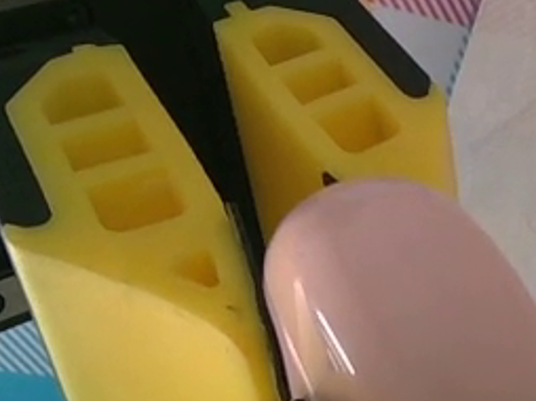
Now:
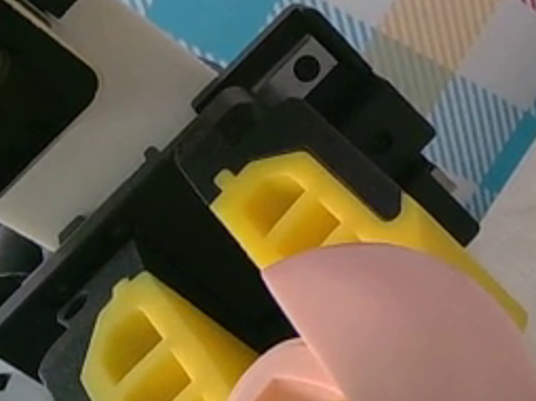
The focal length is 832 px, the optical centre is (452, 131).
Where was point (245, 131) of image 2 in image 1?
moved
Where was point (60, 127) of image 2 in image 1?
moved
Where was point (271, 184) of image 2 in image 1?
moved
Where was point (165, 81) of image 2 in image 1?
moved
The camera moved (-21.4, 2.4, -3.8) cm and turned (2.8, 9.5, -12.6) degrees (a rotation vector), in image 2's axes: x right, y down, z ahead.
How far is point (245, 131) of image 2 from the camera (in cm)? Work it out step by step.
In image 1: it moved, so can't triangulate
Depth by eye ~ 15.3 cm
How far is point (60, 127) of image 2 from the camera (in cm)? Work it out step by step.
In image 1: it moved, so can't triangulate
Depth by eye ~ 14.9 cm
